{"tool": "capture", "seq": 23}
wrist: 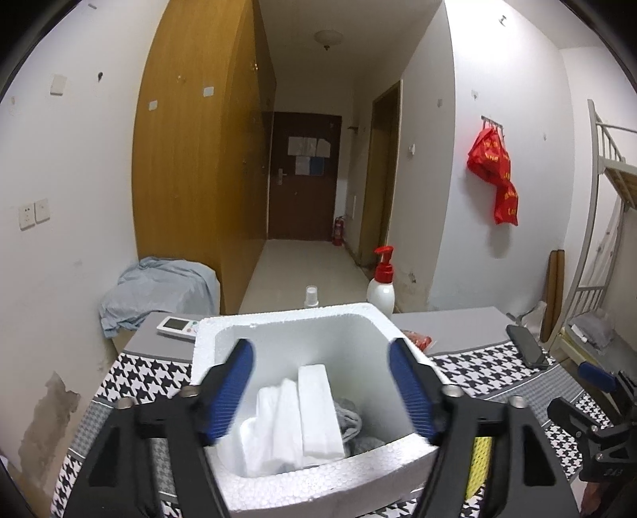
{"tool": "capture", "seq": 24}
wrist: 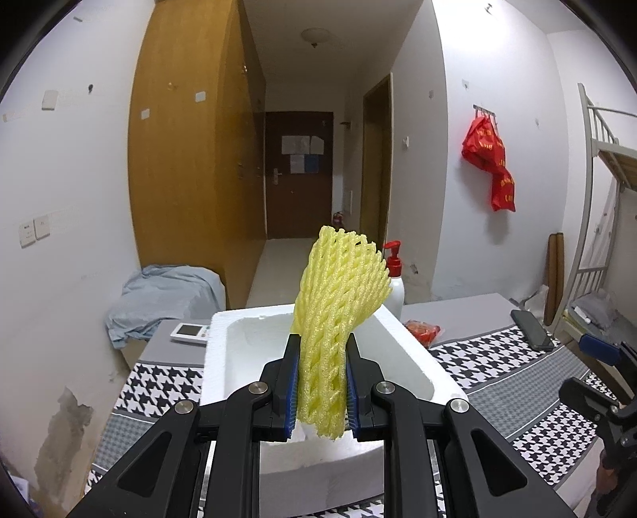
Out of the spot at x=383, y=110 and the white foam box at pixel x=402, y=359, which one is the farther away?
spot at x=383, y=110
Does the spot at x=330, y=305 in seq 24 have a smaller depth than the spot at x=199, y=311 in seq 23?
Yes.
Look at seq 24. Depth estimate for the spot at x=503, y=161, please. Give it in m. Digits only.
1.04
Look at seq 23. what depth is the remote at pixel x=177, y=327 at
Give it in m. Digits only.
0.41
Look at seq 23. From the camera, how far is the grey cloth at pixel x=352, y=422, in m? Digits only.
0.20
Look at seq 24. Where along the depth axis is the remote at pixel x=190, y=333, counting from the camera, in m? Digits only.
0.43
